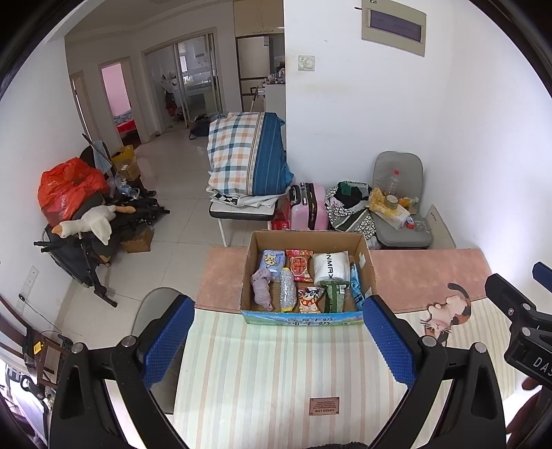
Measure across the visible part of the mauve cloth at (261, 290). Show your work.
Physical span ≈ 10.4 cm
Edges: (260, 268), (262, 306)
Span in the image = sqrt((262 - 260)^2 + (306 - 268)^2) = 38 px
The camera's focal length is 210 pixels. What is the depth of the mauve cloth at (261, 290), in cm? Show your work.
Distance from the camera = focal length * physical span / span in the image = 210 * 10.4 / 38 = 57.5 cm
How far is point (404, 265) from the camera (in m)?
0.65
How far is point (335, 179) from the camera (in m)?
1.36
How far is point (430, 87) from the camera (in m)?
0.76
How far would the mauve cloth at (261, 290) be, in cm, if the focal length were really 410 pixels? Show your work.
Distance from the camera = focal length * physical span / span in the image = 410 * 10.4 / 38 = 112.2 cm
